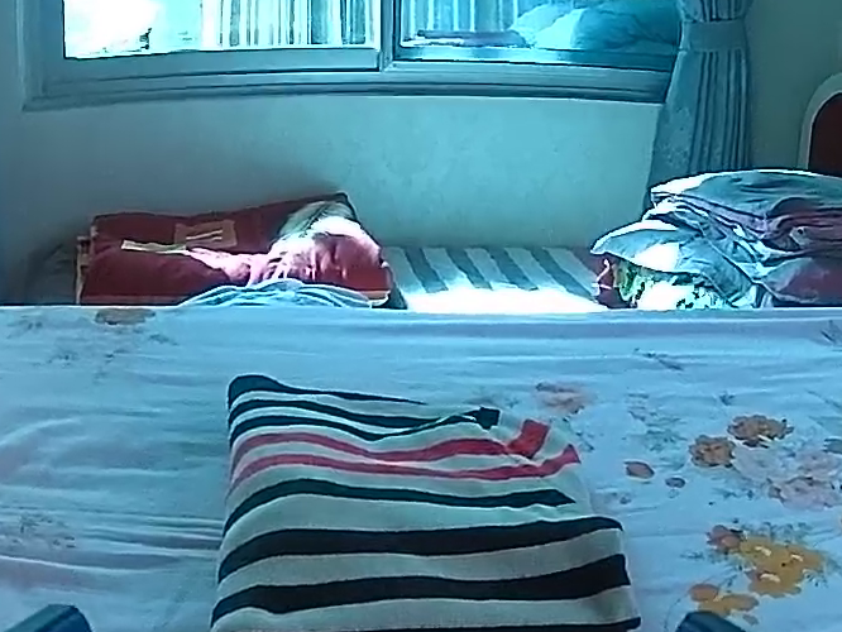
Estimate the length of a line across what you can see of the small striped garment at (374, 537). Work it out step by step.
True size ≈ 22.3 cm
Opposite edges: (224, 524), (627, 559)
Size in pixels = √((627 − 224)² + (559 − 524)²) = 405 px
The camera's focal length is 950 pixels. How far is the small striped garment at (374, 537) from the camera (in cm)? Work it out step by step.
Distance = focal length × true size ÷ size in pixels = 950 × 22.3 ÷ 405 = 52.3 cm
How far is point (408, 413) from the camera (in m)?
0.698
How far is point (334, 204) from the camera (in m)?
2.196
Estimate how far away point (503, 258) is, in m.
2.248
